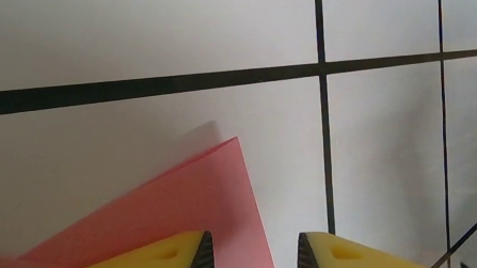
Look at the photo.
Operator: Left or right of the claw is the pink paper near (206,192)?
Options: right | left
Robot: left
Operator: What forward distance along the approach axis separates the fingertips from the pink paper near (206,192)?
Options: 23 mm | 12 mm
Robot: 12 mm
